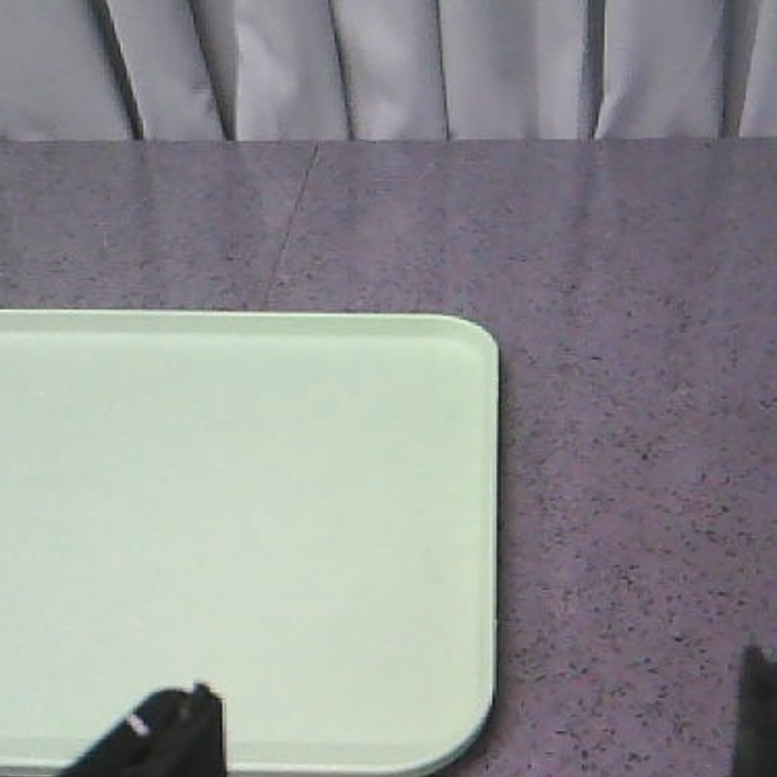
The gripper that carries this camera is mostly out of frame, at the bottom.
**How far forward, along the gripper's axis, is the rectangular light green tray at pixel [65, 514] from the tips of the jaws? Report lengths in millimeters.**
276 millimeters

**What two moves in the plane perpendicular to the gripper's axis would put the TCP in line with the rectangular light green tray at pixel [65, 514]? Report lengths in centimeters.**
Left by 15.8 centimeters, down by 8.6 centimeters

